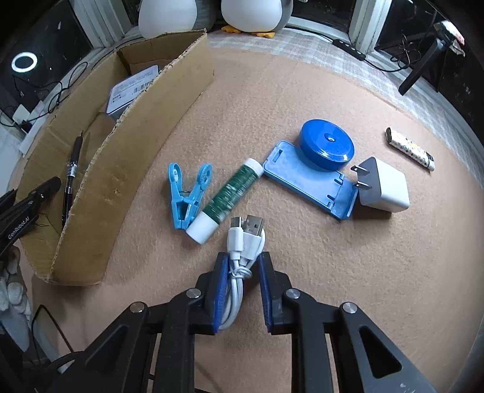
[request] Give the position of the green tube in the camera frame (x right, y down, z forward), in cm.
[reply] -1.2, -0.6, 12.7
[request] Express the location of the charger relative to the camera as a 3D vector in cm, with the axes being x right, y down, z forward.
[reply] 9.9, -1.7, 10.4
